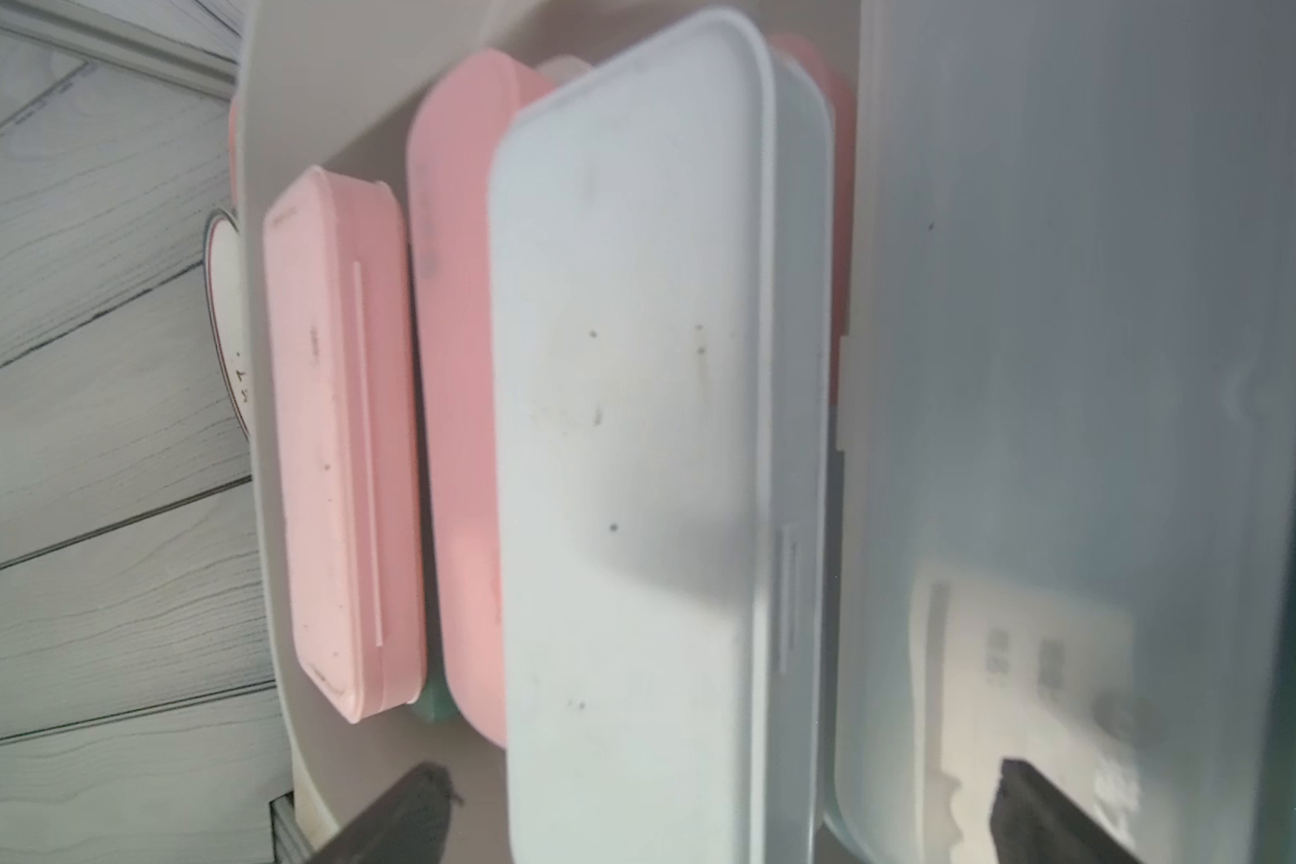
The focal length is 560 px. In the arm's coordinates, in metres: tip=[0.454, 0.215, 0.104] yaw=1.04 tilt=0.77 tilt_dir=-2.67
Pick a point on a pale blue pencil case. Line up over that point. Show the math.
Pale blue pencil case: pixel (645, 445)
Where the gripper would land: (781, 722)
Error right in the image ≈ -0.031 m
Error up in the image ≈ 0.049 m
Image right, in the arm's axes = (cos(yaw), sin(yaw)) = (cos(1.04), sin(1.04)) = (0.506, 0.862)
Image up, in the arm's axes = (-sin(yaw), cos(yaw)) = (-0.862, 0.506)
Move = error right · image right + error up · image up = -0.031 · (0.506, 0.862) + 0.049 · (-0.862, 0.506) = (-0.058, -0.002) m
Target = tip + move = (0.454, 0.215) + (-0.058, -0.002) = (0.396, 0.213) m
Length of the move = √((-0.058)² + (-0.002)²) = 0.058 m
Lined up to begin with (within 0.02 m)? 0.058 ≥ 0.02, so no
